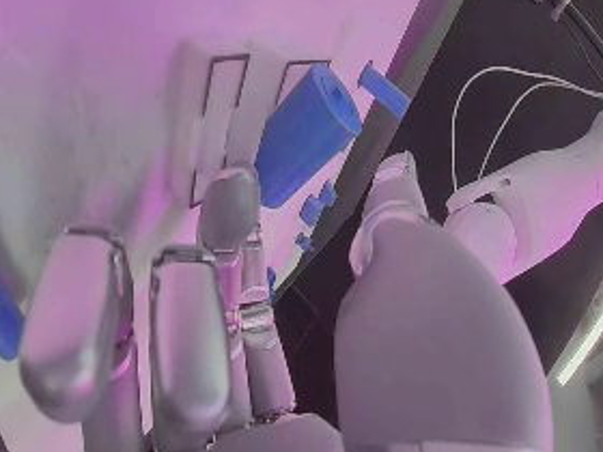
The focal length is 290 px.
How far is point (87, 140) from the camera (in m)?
0.072
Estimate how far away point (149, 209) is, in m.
0.114
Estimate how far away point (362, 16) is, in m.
0.175
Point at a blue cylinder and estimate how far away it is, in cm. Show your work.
Pixel: (304, 134)
Edges: (273, 113), (325, 164)
Size in the image = √((325 − 273)² + (164 − 113)²) = 73 px
True size ≈ 3.1 cm
Distance = focal length × true size / size in the image = 290 × 3.1 / 73 = 12.3 cm
